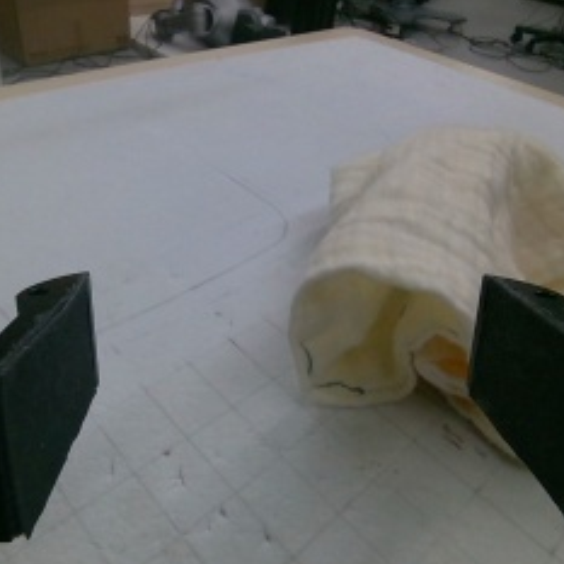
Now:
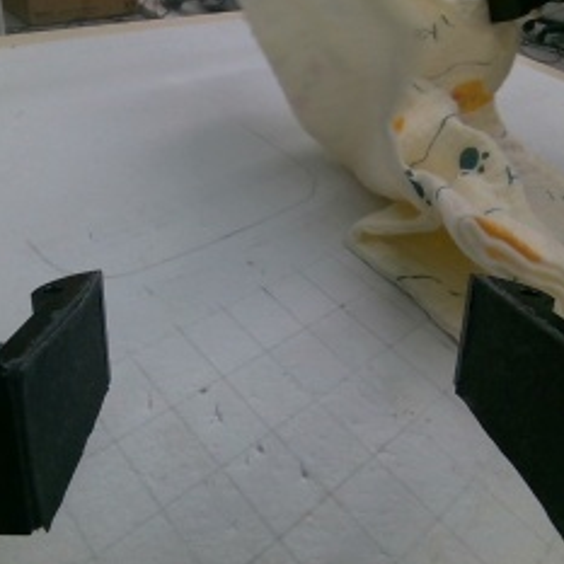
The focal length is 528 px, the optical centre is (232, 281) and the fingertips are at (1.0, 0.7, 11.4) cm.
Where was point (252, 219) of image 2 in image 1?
[222, 267]
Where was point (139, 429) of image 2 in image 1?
[100, 498]
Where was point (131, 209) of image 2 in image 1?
[100, 264]
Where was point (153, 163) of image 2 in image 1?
[123, 215]
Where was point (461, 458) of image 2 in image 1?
[430, 512]
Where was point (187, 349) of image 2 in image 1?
[152, 410]
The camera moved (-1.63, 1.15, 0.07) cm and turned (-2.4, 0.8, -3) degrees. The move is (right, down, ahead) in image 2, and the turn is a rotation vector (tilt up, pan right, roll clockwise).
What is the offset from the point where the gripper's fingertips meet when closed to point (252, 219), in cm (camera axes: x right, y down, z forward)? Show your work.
Same point in image 1: (222, 267)
Lens distortion: small
Without the rotation = (222, 267) rotated by (2.4, -0.8, 3) degrees = (216, 244)
Parallax in x = 216 - 252 = -36 px
Pixels from centre = 216 - 232 = -16 px
Depth = (focal length × move right - pixels from centre × move ahead) / parallax = (528 × (-1.63) - (-16) × 0.07) / (-36) = (-860.64 - (-1.12)) / (-36) = -859.52 / (-36) = 23.9 cm
Right of the camera = (x - centre x) × depth / focal length = (252 - 232) × 23.9 / 528 = 0.9 cm
Down from the camera = (y - centre y) × depth / focal length = (219 - 281) × 23.9 / 528 = -2.8 cm
Offset = (right, down, depth) - fingertips = (0.9, -2.8, 23.9) - (1.0, 0.7, 11.4) = (-0.1, -3.5, 12.5) cm
If I closed now, would that point be between the fingertips? no
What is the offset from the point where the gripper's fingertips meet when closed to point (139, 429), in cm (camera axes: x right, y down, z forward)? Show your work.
Same point in image 1: (100, 498)
Lens distortion: small
Without the rotation = (100, 498) rotated by (2.4, -0.8, 3) degrees = (84, 466)
Parallax in x = 84 - 139 = -55 px
Pixels from centre = 84 - 232 = -148 px
Depth = (focal length × move right - pixels from centre × move ahead) / parallax = (528 × (-1.63) - (-148) × 0.07) / (-55) = (-860.64 - (-10.36)) / (-55) = -850.28 / (-55) = 15.5 cm
Right of the camera = (x - centre x) × depth / focal length = (139 - 232) × 15.5 / 528 = -2.7 cm
Down from the camera = (y - centre y) × depth / focal length = (429 - 281) × 15.5 / 528 = 4.3 cm
Offset = (right, down, depth) - fingertips = (-2.7, 4.3, 15.5) - (1.0, 0.7, 11.4) = (-3.7, 3.6, 4.1) cm
If I closed now, would that point be between the fingertips? no
